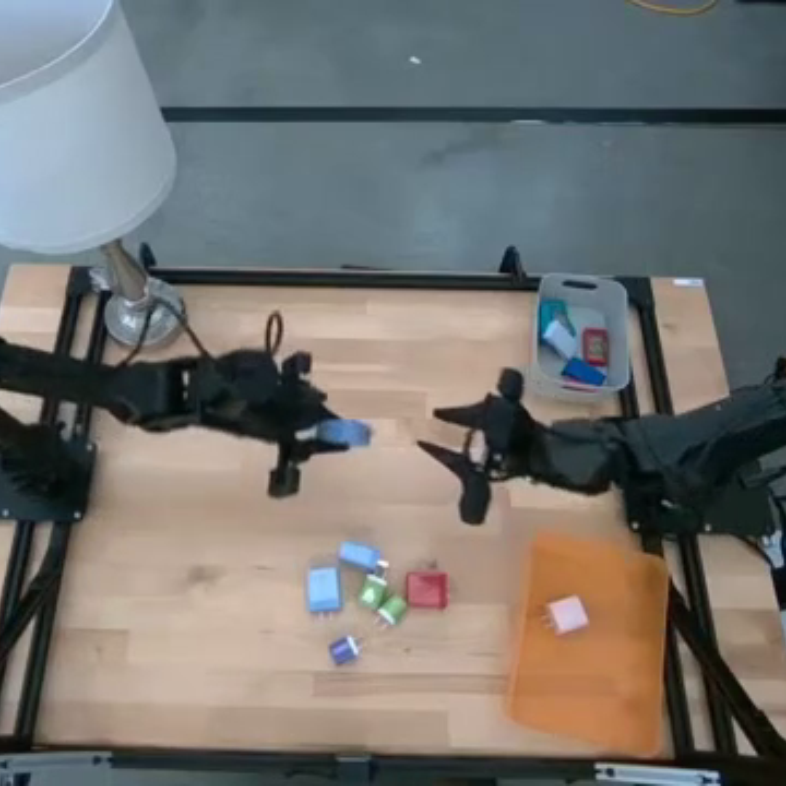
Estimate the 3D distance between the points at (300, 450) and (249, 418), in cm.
7.5
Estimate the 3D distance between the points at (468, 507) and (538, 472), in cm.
9.0
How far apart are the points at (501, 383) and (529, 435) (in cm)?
7.9
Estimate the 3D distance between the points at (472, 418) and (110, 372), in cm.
42.4
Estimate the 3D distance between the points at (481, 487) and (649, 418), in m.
0.198
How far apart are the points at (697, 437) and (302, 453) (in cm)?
44.1
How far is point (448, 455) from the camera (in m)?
0.822
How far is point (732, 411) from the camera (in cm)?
72.4
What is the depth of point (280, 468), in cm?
83.2
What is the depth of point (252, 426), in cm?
82.1
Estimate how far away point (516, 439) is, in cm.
75.6
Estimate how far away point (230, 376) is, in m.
0.742
